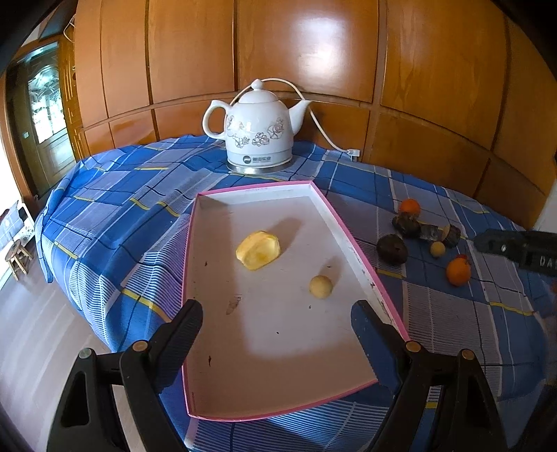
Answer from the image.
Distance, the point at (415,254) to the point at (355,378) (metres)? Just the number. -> 0.21
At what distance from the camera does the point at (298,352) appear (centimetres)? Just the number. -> 17
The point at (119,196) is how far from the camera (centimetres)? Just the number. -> 39
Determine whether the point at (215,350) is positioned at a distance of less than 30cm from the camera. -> yes
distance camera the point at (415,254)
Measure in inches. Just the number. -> 11
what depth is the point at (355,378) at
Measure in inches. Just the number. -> 6
